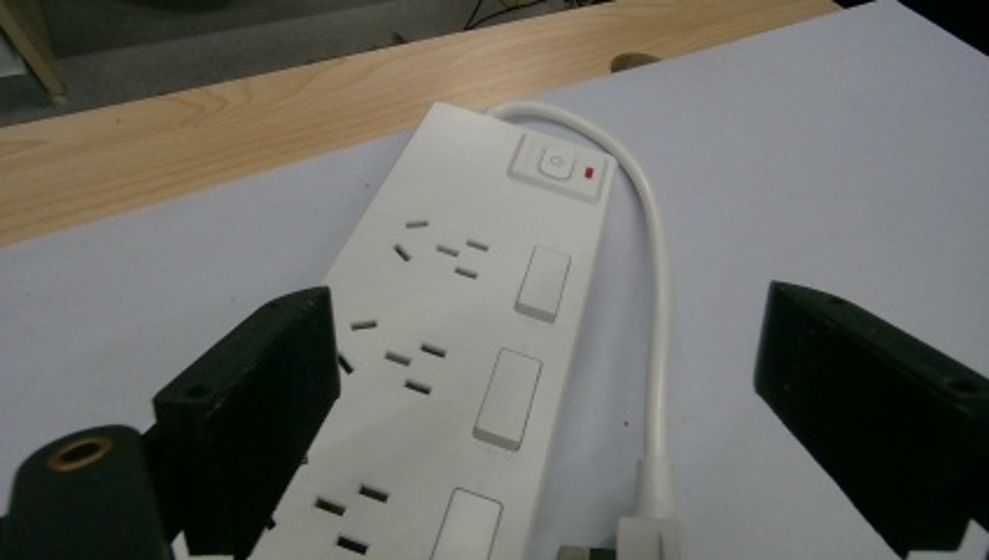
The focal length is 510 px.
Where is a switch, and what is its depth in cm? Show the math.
Location: (500, 428)
Endpoints: (494, 444), (524, 356)
Apparent size = √((524 − 494)² + (444 − 356)²) = 93 px
Physical size ≈ 2.9 cm
Distance = focal length × physical size ÷ apparent size = 510 × 2.9 ÷ 93 = 15.9 cm
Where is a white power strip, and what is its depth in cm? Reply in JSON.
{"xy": [458, 278], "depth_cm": 17.3}
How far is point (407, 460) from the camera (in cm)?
13.8
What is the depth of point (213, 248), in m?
0.197
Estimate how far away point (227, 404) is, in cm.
6.3
